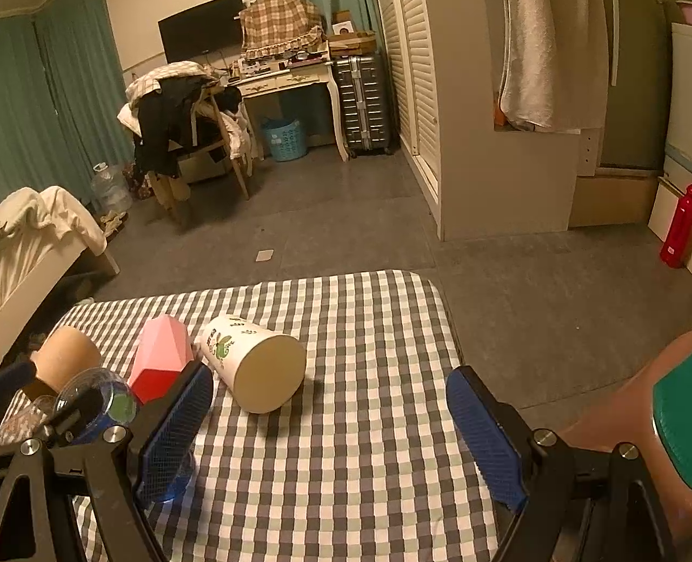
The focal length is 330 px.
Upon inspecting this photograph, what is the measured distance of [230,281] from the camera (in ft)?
4.236

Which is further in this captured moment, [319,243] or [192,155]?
[192,155]

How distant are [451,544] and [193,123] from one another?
166.0 centimetres

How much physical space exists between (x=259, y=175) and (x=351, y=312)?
6.924 ft

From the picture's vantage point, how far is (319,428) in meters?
0.249

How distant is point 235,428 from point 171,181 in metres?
1.859

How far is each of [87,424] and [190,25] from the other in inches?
112.66

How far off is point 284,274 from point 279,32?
1825 mm

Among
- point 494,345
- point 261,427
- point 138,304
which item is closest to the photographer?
point 261,427

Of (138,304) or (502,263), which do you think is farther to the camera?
(502,263)

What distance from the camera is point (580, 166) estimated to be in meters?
1.062

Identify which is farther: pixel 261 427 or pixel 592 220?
pixel 592 220

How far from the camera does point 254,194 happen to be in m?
1.961

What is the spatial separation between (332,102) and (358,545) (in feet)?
7.231

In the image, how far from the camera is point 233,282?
1.280 meters

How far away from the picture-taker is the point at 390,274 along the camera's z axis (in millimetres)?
384

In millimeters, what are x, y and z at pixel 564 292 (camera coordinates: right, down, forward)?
(761, 41, 983)

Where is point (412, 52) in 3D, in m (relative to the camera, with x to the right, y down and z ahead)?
(0.352, -1.149, 1.376)

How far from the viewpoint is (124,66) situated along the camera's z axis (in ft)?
6.619

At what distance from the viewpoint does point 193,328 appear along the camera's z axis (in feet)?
1.164

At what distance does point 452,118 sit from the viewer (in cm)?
97.6

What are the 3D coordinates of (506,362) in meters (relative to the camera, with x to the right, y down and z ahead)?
(0.447, 0.228, 0.834)

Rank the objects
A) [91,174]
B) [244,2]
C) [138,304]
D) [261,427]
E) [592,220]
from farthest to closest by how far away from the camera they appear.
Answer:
1. [91,174]
2. [244,2]
3. [592,220]
4. [138,304]
5. [261,427]
